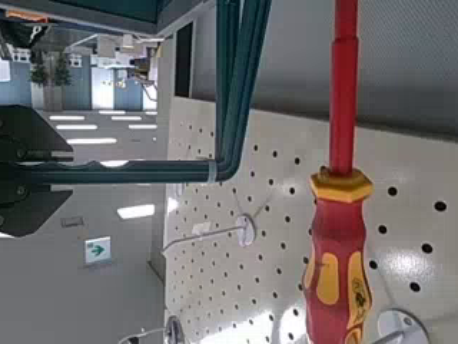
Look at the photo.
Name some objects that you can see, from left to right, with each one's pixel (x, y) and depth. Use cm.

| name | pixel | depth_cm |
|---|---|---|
| green exit sign | [98, 250] | 284.9 |
| ceiling light | [142, 211] | 344.8 |
| metal pegboard hook | [245, 227] | 35.3 |

